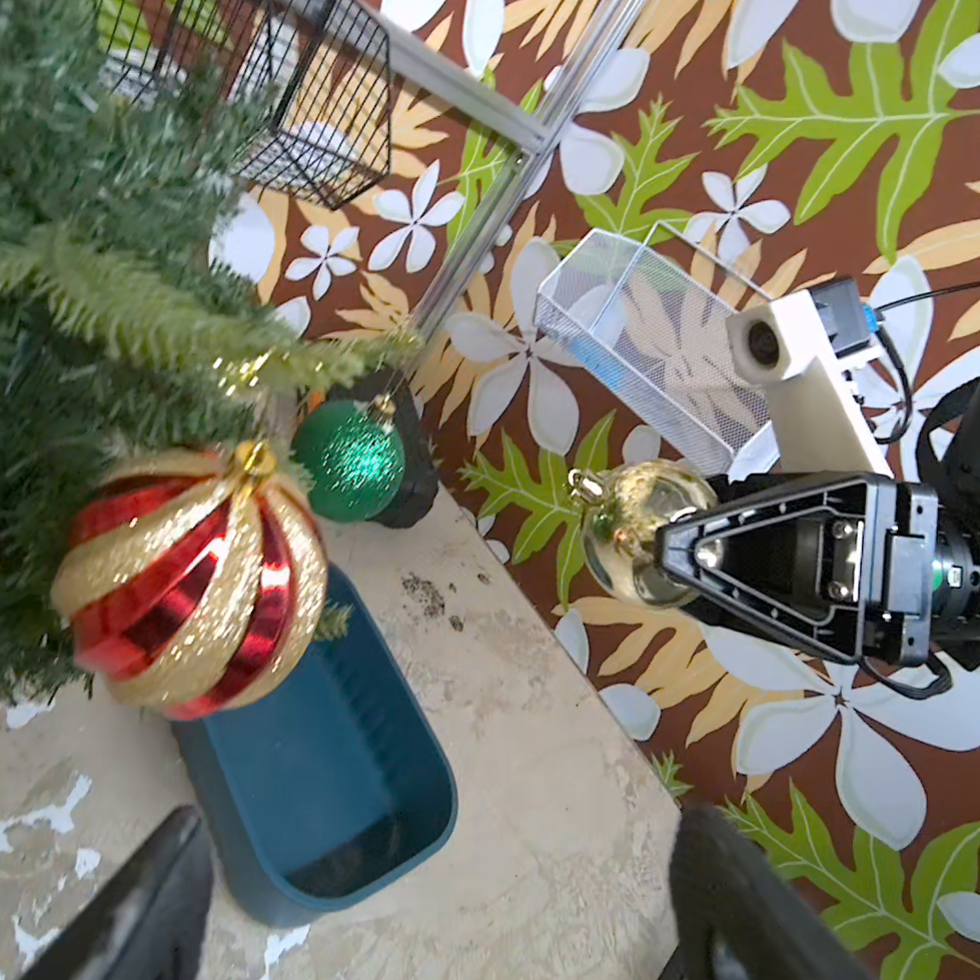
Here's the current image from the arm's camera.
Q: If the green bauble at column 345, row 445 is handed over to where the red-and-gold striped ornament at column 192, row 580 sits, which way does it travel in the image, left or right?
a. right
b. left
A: b
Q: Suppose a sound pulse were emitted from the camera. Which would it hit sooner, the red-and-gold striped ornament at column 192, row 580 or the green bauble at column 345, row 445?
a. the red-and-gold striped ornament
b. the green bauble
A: a
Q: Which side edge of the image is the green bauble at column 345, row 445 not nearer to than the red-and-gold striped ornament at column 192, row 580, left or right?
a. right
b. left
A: b
